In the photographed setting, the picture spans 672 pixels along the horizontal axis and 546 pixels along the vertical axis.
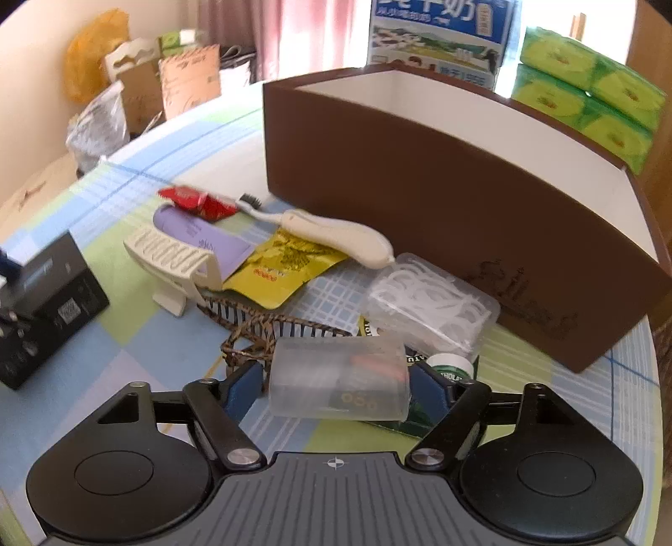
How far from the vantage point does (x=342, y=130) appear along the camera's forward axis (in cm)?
20.4

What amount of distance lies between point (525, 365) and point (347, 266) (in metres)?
0.162

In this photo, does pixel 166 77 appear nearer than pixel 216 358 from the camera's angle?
No

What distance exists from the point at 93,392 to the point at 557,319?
329 millimetres

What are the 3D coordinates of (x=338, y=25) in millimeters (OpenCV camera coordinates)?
(14, -1217, 1063)

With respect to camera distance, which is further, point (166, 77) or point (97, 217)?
point (166, 77)

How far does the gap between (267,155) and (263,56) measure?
1.465 meters

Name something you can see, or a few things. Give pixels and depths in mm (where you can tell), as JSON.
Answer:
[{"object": "brown open box", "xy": [462, 198], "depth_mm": 180}, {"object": "clear plastic case", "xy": [338, 387]}, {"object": "patterned hair clip", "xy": [269, 332], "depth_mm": 179}, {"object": "yellow sachet", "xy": [282, 263], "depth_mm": 230}, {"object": "floss pick box", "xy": [433, 303], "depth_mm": 201}]

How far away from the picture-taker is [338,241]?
0.230 m

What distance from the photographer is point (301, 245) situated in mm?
250

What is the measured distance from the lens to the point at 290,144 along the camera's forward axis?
24.5cm

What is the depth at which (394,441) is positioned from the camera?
6.46 inches

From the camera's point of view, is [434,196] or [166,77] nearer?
[434,196]

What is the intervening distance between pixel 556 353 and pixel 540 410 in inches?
6.46

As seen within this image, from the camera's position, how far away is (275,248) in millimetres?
232

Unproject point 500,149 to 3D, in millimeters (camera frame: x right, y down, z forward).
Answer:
(214, -183, 338)

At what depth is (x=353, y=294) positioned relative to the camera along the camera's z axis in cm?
23.5

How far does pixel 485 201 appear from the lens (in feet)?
0.559
